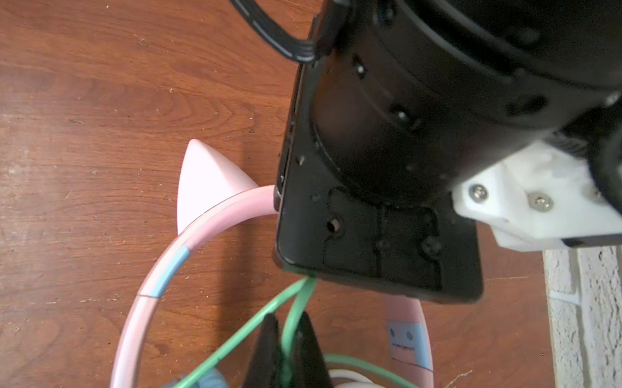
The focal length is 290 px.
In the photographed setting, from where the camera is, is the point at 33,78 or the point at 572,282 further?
the point at 572,282

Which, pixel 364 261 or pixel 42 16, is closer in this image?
pixel 364 261

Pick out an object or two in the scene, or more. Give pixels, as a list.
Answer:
- thin green cable (229, 341)

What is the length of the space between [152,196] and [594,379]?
59.4cm

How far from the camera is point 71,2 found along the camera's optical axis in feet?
0.676

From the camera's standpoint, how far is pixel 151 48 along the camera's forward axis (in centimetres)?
23.2

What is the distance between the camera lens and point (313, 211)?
9.2 cm

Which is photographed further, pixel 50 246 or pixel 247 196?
pixel 50 246

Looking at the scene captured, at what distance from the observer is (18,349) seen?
0.191 m

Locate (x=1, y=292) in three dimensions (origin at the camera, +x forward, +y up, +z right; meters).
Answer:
(0.187, -0.063, -0.211)

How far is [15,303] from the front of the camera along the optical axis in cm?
19.0

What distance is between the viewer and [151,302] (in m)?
0.122

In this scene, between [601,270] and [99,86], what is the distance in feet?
2.053

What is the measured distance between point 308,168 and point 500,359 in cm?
43.2

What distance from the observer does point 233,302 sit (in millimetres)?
257

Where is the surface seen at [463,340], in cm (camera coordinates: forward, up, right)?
(37.8, -15.8, 17.6)

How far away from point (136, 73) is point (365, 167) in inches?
9.22

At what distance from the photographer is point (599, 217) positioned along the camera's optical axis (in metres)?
0.119
